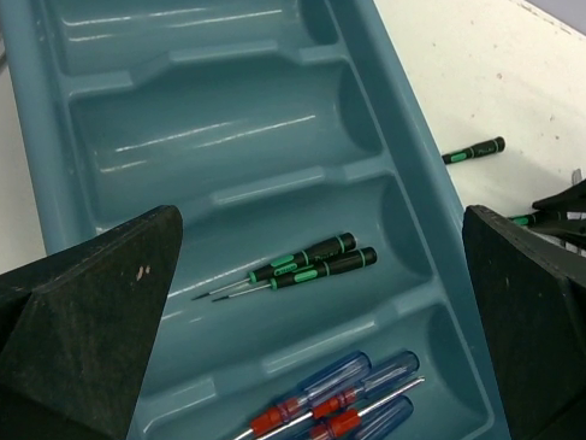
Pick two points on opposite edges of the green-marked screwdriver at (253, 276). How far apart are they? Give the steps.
Physical size ~ 14.5 cm
Edge pixels: (194, 299), (354, 238)
Apparent size = sqrt((354 - 194)**2 + (299 - 238)**2) = 171 px
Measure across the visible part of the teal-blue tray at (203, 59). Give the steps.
Physical size ~ 29.2 cm
Edge pixels: (41, 222), (431, 140)
Apparent size = sqrt((431 - 41)**2 + (222 - 140)**2) = 399 px
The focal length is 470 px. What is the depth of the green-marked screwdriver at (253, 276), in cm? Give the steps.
Depth = focal length * physical size / apparent size = 470 * 14.5 / 171 = 39.9 cm
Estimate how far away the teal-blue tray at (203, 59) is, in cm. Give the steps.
Depth = focal length * physical size / apparent size = 470 * 29.2 / 399 = 34.4 cm
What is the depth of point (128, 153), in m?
0.394
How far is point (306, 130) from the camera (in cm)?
46.1
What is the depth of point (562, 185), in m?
0.573
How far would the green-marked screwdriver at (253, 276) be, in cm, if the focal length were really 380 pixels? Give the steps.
Depth = focal length * physical size / apparent size = 380 * 14.5 / 171 = 32.2 cm
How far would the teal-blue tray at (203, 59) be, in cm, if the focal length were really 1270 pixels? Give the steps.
Depth = focal length * physical size / apparent size = 1270 * 29.2 / 399 = 92.9 cm
